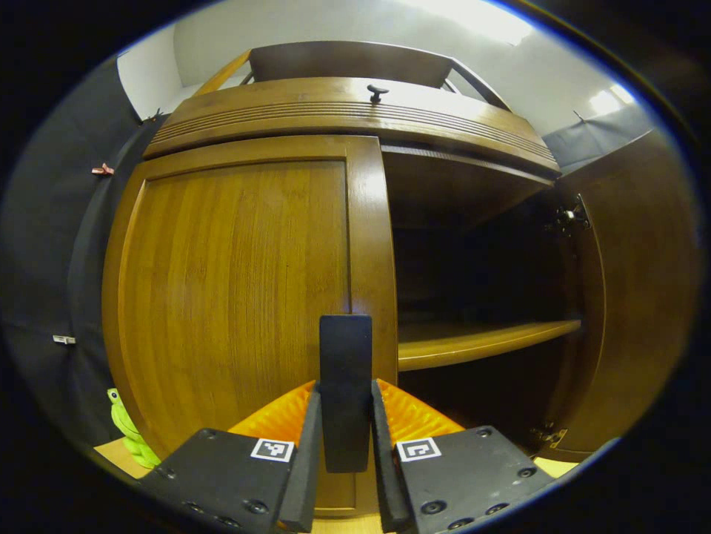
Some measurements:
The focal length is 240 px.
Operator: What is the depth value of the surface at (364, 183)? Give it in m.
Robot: Close to 0.195m.
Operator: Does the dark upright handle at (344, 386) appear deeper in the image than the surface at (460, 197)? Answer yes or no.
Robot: no
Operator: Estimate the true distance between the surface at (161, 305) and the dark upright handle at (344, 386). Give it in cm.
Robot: About 17.7cm.
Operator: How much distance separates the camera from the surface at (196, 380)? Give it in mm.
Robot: It's 151mm away.
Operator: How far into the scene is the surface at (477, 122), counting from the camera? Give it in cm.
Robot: It's 23.5cm away.
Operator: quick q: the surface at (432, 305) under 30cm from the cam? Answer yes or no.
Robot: no
